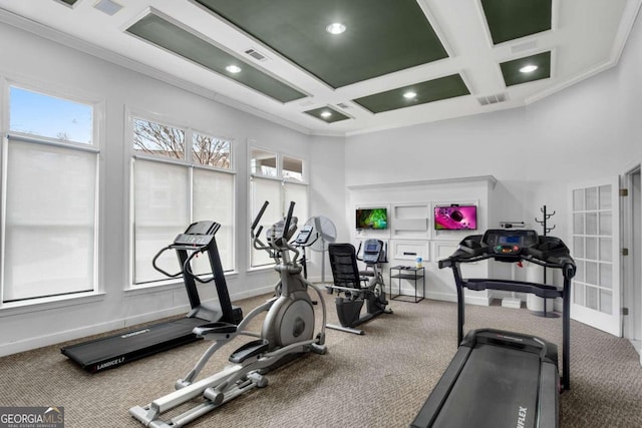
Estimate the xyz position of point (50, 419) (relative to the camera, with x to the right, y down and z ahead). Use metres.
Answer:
(-2.02, 1.53, 2.50)

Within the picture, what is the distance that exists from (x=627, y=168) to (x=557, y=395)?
3.19m

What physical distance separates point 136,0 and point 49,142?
1.95 metres

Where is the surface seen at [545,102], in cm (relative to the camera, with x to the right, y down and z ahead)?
(393, -195, 588)

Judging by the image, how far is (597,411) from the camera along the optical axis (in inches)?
101

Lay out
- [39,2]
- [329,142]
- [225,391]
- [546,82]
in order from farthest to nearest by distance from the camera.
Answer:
[329,142], [546,82], [39,2], [225,391]

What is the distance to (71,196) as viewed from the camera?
13.7 ft

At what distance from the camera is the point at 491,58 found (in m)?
4.59

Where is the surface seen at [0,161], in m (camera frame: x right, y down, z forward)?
(-3.45, -0.56, 3.61)

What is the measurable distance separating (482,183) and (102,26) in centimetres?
611

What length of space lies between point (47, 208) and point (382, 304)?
465 centimetres

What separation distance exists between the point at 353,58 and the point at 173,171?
322 centimetres

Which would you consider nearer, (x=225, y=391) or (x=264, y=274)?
(x=225, y=391)

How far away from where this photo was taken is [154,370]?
10.9 ft

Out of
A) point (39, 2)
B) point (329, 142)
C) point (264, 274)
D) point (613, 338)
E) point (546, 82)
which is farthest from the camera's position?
point (329, 142)

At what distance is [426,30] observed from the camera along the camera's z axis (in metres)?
3.91

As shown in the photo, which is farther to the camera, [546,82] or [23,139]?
[546,82]

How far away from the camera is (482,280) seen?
3.41 metres

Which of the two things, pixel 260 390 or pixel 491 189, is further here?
pixel 491 189

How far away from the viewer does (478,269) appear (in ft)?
19.6

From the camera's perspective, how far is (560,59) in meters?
4.65

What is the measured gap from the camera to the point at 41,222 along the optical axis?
3936 mm

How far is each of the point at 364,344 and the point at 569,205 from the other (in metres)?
3.97
